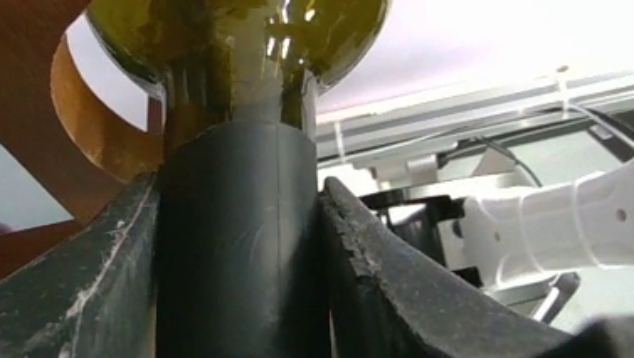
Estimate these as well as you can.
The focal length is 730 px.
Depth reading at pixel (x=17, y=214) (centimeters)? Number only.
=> 55.8
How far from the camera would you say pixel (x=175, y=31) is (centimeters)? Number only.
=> 13.3
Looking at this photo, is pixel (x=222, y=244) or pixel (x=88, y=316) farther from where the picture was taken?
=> pixel (x=222, y=244)
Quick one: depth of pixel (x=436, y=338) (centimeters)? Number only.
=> 6.7
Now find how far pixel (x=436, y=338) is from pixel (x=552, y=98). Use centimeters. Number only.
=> 66.6
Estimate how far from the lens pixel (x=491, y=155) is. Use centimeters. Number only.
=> 71.0
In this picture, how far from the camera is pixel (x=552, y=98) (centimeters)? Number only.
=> 69.3
